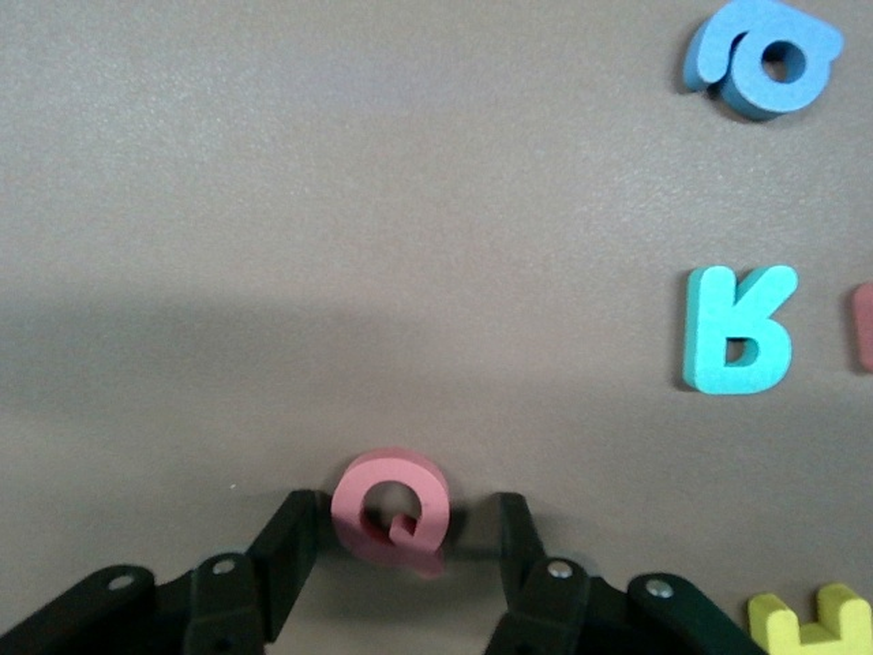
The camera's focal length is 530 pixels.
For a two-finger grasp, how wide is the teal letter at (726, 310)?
26 mm

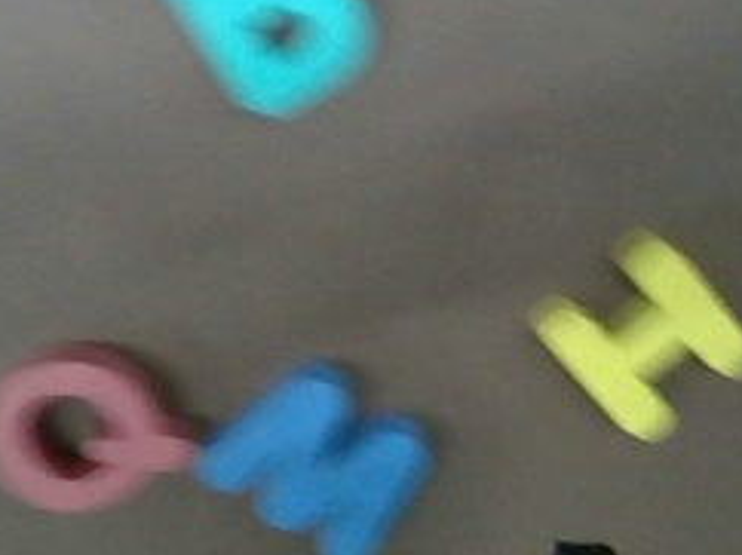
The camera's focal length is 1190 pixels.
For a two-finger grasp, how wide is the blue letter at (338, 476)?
37 mm

